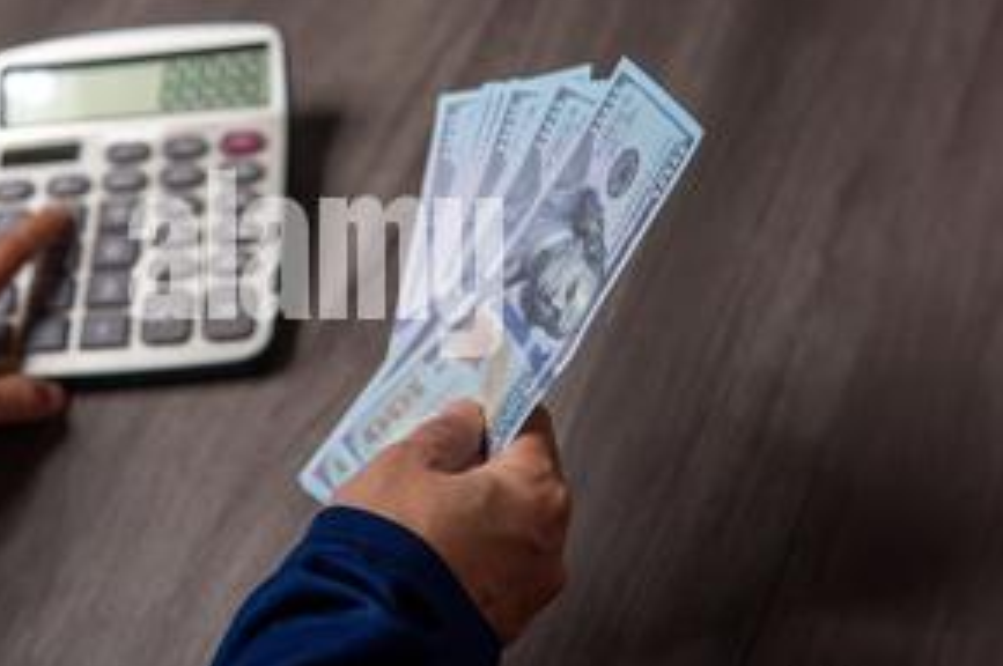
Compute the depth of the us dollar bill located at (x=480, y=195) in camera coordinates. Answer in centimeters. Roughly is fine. 85
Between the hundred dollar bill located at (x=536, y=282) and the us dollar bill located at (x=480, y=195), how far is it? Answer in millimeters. 59
